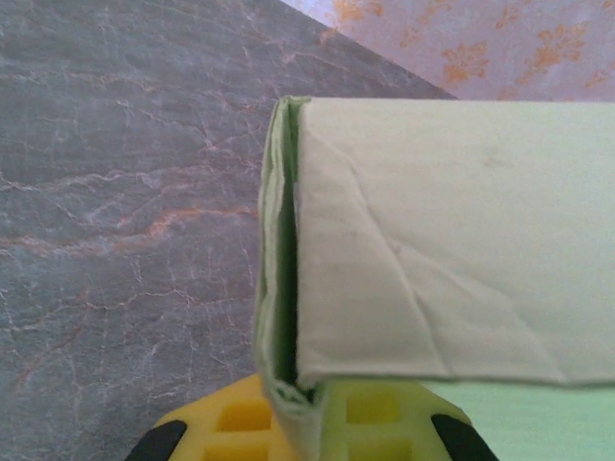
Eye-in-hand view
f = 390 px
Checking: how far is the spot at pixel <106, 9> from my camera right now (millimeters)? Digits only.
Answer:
255
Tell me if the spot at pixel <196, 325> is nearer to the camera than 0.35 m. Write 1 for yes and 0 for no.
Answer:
1
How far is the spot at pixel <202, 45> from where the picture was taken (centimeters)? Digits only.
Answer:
28.4
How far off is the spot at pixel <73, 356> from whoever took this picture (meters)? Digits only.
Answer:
0.154
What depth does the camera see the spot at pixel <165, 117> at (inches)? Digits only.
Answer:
9.3
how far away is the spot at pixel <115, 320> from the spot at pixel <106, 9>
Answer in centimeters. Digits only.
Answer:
21.1
